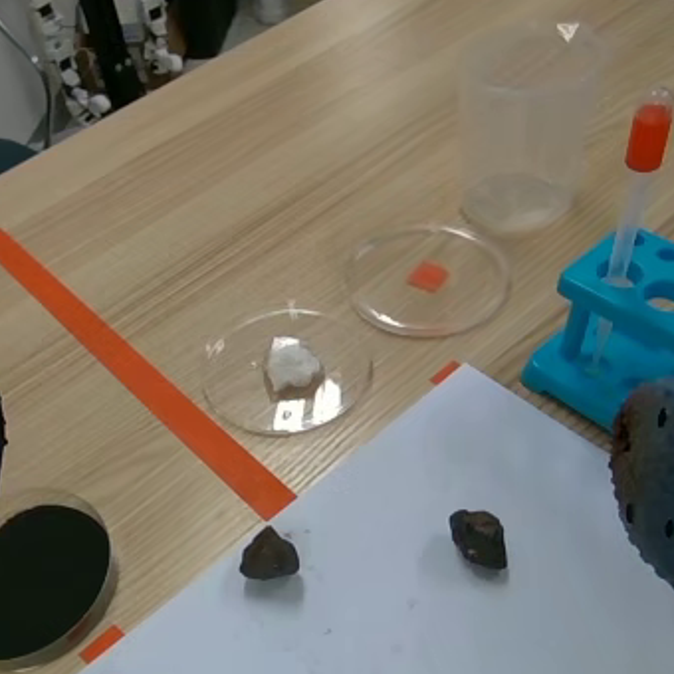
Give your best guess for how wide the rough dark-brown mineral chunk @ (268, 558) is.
about 2.3cm

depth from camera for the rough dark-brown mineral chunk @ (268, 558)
about 32.9cm

